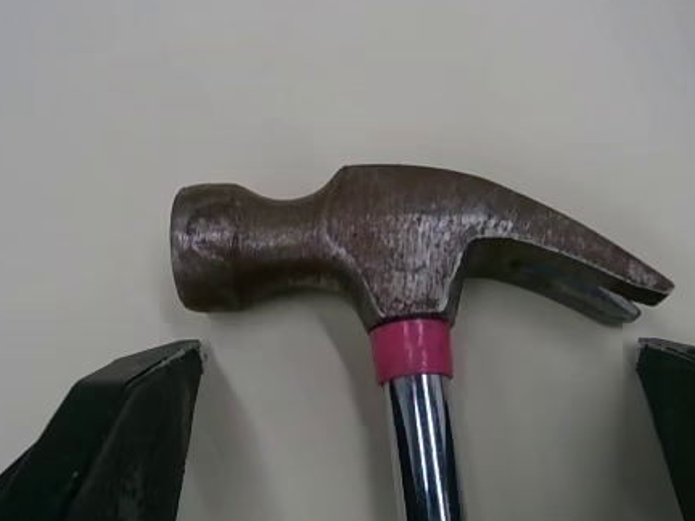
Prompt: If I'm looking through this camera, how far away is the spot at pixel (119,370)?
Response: Approximately 3.2 in

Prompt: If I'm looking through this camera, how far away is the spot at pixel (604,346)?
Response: Approximately 3.9 in

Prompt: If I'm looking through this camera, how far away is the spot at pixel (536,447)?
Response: Approximately 3.7 in

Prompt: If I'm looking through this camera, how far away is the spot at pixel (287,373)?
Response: Approximately 4.0 in

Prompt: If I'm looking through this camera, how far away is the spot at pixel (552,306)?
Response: Approximately 4.1 in

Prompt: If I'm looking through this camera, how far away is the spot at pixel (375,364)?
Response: Approximately 3.7 in

